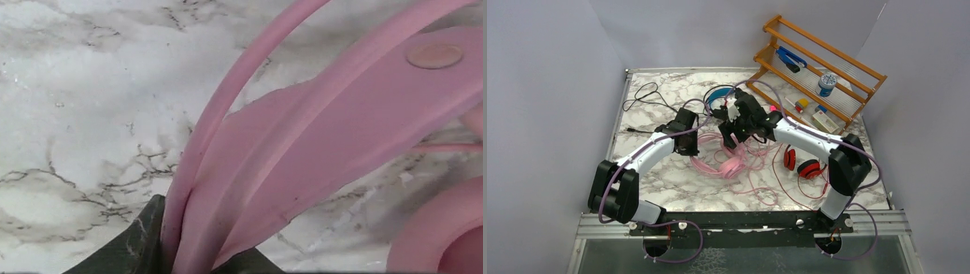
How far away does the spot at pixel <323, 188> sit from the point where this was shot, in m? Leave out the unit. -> 0.09
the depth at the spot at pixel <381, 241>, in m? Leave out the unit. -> 0.25
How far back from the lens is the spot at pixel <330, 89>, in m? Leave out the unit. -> 0.08
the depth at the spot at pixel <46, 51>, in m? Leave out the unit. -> 0.16
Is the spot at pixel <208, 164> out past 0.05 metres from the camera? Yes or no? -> yes
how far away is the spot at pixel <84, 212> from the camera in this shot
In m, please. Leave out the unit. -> 0.19
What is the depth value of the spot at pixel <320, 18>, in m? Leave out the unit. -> 0.18
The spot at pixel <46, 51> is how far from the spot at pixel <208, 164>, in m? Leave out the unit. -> 0.10
